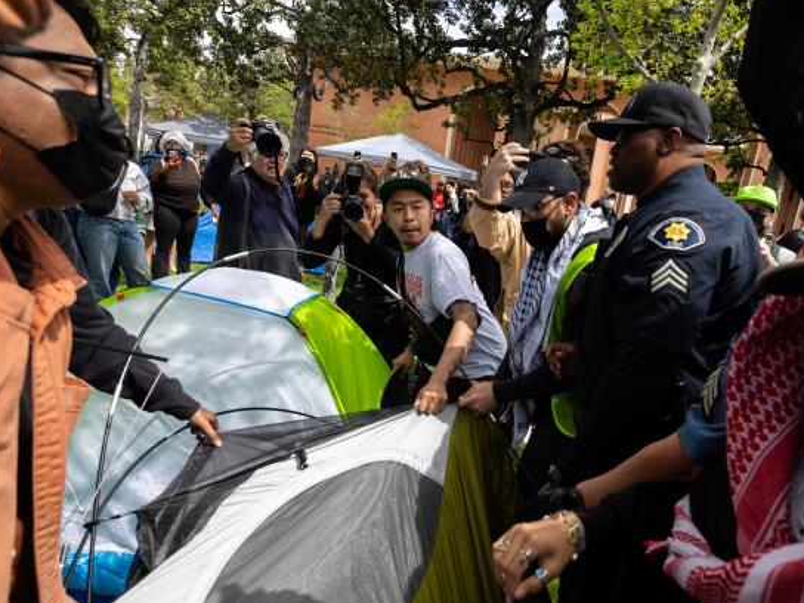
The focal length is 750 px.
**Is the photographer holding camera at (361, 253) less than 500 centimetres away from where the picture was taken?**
yes

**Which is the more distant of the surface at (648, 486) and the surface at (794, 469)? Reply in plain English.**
The surface at (648, 486), by depth.

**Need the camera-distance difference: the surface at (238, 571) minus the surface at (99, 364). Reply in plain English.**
That's about -23.0 centimetres.

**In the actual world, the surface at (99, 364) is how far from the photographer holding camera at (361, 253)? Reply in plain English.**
~144.7 centimetres

